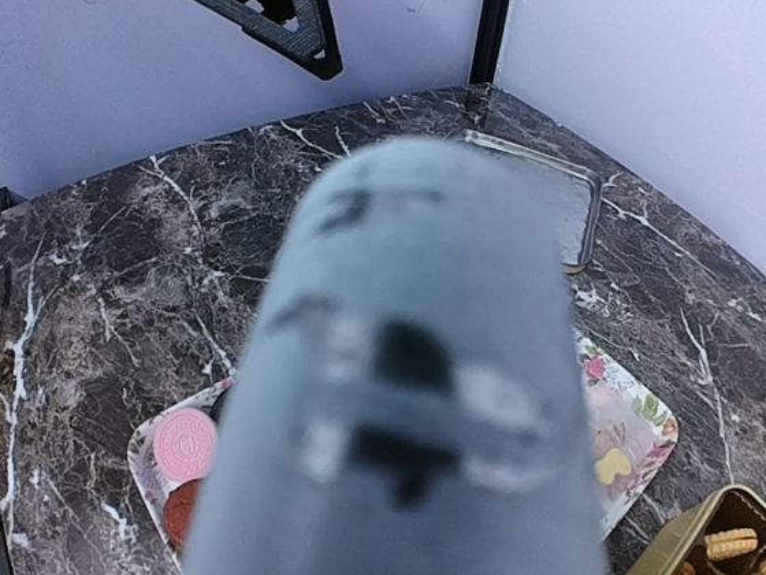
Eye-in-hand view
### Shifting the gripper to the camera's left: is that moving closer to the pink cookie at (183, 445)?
Yes

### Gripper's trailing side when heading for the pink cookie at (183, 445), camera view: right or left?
Right

